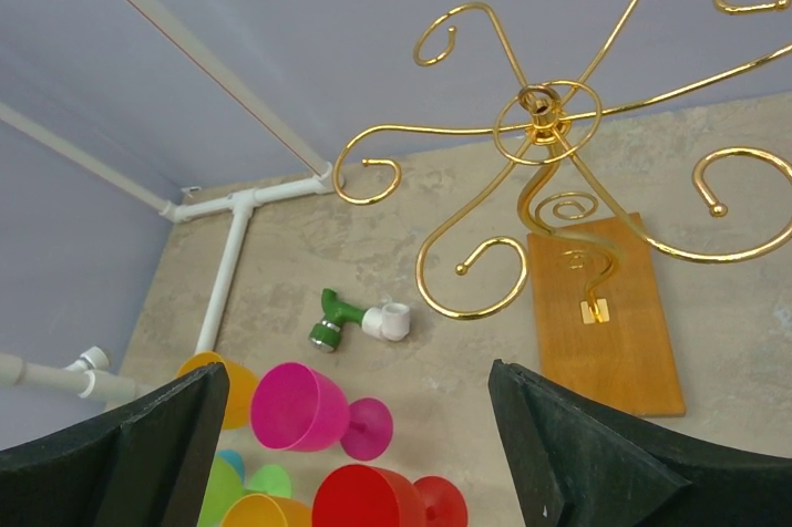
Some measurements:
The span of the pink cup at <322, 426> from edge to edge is seventy millimetres.
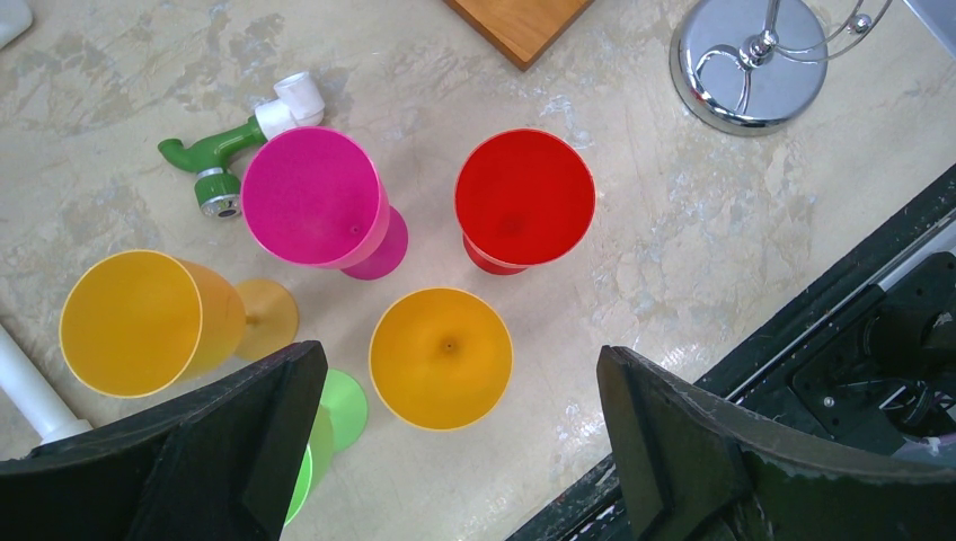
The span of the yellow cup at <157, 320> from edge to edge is seventy-eight millimetres.
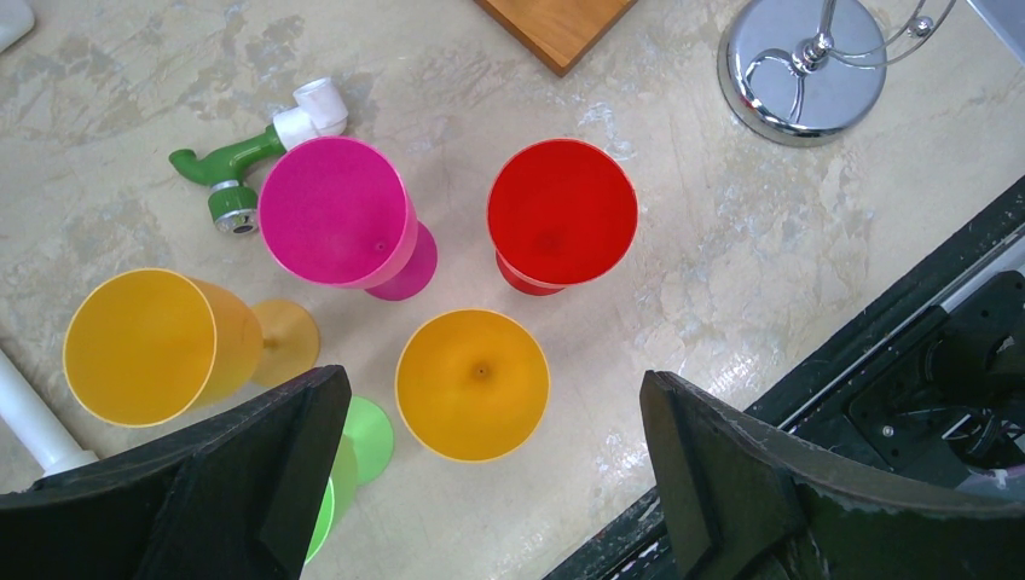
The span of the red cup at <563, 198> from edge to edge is eighty-four millimetres.
